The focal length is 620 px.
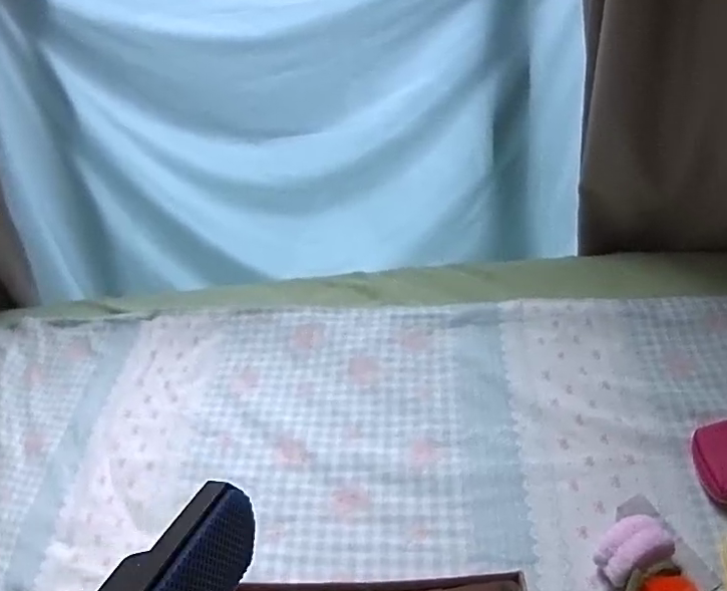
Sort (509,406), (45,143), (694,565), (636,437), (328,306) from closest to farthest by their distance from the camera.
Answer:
(694,565), (636,437), (509,406), (328,306), (45,143)

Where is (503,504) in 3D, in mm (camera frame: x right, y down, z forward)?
(146, 227, 633)

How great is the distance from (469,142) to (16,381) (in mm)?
924

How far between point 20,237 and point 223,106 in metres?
0.529

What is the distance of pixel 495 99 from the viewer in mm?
1058

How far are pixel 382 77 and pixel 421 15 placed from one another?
0.131 meters

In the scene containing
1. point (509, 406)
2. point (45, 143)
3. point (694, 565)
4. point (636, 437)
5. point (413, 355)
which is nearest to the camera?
point (694, 565)

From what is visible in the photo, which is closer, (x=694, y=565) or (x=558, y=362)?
(x=694, y=565)

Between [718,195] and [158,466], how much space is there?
0.921 m

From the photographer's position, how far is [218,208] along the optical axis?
4.046ft

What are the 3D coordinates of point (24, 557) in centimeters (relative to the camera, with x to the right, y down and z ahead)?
(-46.3, 32.1, 66.7)

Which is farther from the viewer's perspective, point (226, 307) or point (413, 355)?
point (226, 307)

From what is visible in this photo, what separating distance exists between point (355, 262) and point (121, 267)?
550 millimetres

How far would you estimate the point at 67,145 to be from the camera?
1182 mm

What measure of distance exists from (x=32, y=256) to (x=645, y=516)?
1.322 meters

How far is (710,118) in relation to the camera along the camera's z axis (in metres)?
0.784

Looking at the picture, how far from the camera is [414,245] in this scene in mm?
1251

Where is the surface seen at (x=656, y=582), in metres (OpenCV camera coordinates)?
(0.251, 0.261, 0.466)

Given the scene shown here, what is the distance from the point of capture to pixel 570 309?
2.818 feet

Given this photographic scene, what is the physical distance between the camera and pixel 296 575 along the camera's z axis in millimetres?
610

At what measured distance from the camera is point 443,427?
29.00 inches

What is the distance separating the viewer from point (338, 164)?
1154mm

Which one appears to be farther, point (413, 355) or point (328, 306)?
point (328, 306)
